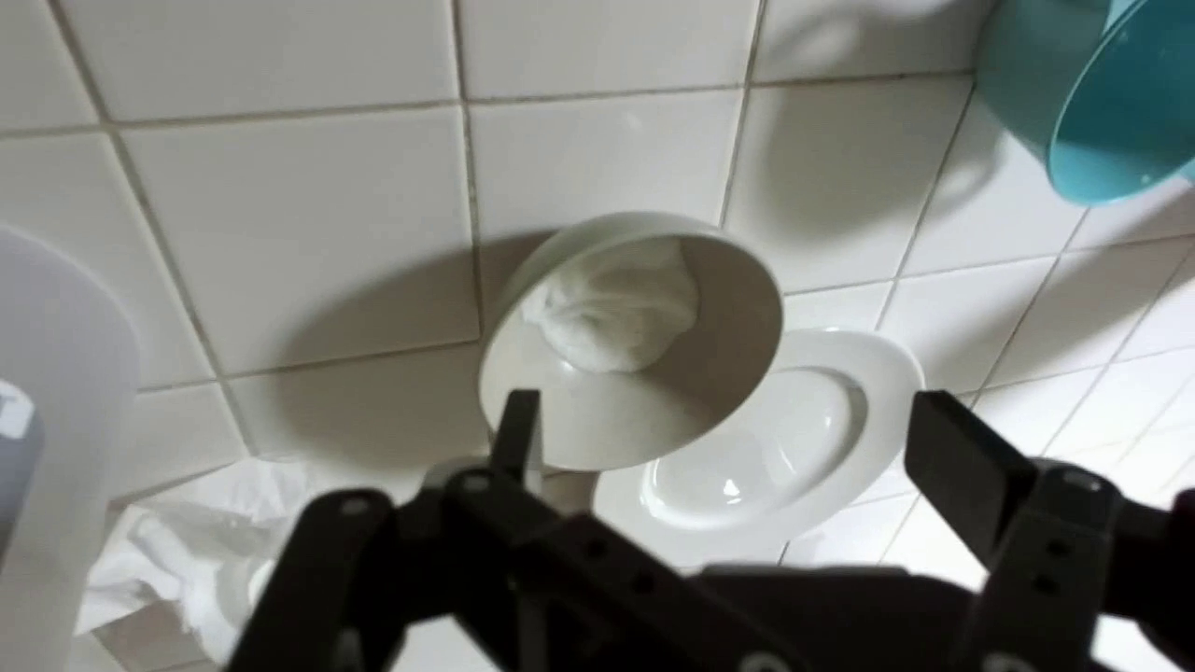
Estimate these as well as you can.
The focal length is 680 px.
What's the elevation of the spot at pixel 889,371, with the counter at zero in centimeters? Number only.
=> 1.6
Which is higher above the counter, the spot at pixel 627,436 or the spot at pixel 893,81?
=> spot at pixel 627,436
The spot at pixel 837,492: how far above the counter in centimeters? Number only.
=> 1.8
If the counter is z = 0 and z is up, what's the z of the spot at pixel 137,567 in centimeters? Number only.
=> 2.7
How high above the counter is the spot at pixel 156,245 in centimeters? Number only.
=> 0.0
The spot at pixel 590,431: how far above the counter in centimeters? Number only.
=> 3.5
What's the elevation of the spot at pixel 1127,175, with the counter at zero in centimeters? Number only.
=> 5.4
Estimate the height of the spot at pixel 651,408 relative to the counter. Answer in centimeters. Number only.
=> 3.1
